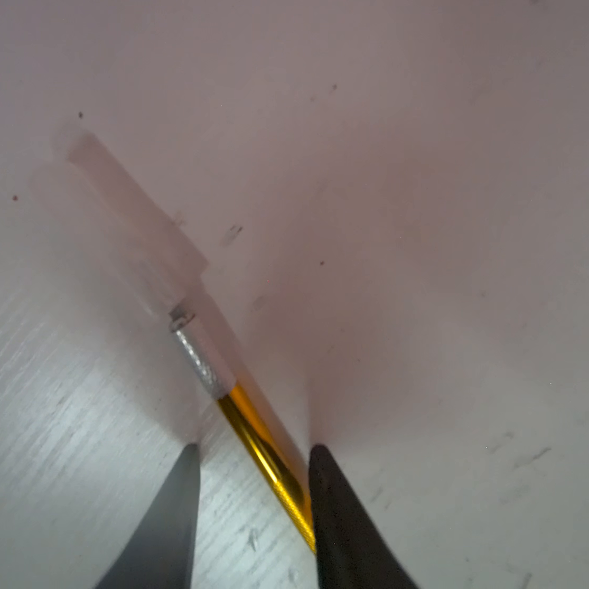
To point the jaws dead-on at the yellow-handled carving knife at pixel (242, 410), how much should they move horizontally and vertically in the end effector's frame? Answer in a sentence. -> In its own frame, the gripper should go toward the yellow-handled carving knife at pixel (242, 410) by 3 millimeters left and 12 millimeters up.
Which direction and how far sideways to align the fingertips with the translucent whitish cap at pixel (134, 213)? Answer in a sentence. -> Relative to the jaws, the side-to-side position of the translucent whitish cap at pixel (134, 213) is 29 millimeters left.
Is the translucent whitish cap at pixel (134, 213) higher or lower than the gripper's aim point in the wrist camera, and by what distance? Answer in a sentence. -> The up/down offset of the translucent whitish cap at pixel (134, 213) from the tool axis, in the gripper's own frame, is 60 millimeters up.
